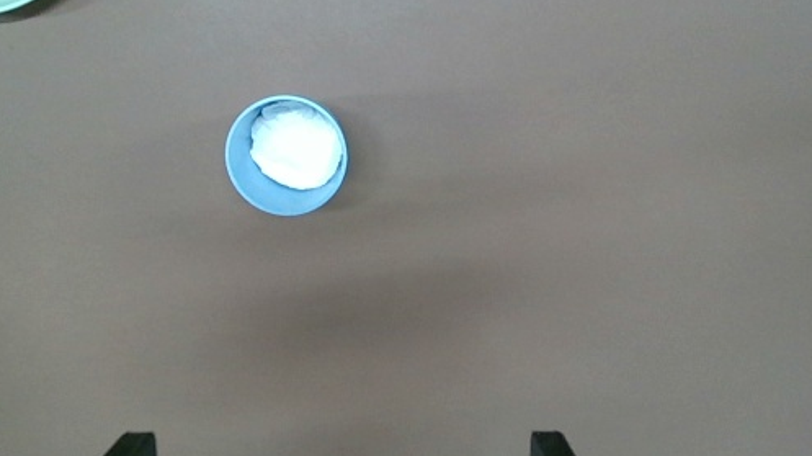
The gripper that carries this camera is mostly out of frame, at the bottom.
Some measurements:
fingertips to the blue cup at (x=273, y=198) (cm; positive means right and down and forward): (-8, -4, 34)
